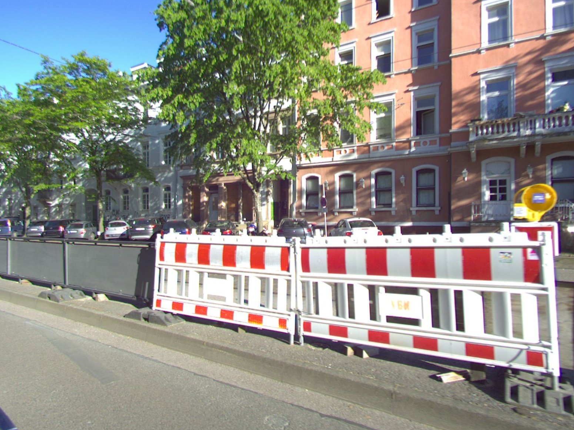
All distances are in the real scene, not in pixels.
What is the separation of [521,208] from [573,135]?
139 inches

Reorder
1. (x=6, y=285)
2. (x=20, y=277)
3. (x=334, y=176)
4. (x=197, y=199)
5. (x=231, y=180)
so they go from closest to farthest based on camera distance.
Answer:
1. (x=6, y=285)
2. (x=20, y=277)
3. (x=334, y=176)
4. (x=231, y=180)
5. (x=197, y=199)

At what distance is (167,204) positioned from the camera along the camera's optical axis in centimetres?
3037

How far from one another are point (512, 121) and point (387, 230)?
784 cm

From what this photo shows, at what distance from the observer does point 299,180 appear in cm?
2407

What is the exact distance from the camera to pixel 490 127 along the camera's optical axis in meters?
17.3

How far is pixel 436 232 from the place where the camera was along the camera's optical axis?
65.2 ft

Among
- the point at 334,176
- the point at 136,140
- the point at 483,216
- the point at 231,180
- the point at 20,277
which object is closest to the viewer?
the point at 20,277

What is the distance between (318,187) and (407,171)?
17.7 ft

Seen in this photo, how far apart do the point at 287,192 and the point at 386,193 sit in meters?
7.30

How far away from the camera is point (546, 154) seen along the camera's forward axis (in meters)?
17.0

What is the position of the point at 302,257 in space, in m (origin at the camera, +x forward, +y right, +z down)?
(15.51, 0.64, 1.72)

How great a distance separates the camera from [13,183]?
36185mm

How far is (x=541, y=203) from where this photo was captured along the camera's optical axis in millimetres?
17100

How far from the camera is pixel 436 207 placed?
19825 mm

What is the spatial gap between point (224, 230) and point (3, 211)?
132 feet

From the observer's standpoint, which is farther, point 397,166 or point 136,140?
point 136,140

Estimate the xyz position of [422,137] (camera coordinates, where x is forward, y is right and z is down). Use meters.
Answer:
(20.19, 7.29, -4.06)

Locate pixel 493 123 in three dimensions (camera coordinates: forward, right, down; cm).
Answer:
(1724, 940, -406)

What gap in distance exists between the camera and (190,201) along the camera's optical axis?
29.1 m

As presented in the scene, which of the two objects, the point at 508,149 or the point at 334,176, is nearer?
the point at 508,149

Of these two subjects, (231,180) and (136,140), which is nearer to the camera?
(231,180)

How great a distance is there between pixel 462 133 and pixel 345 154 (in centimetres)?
641
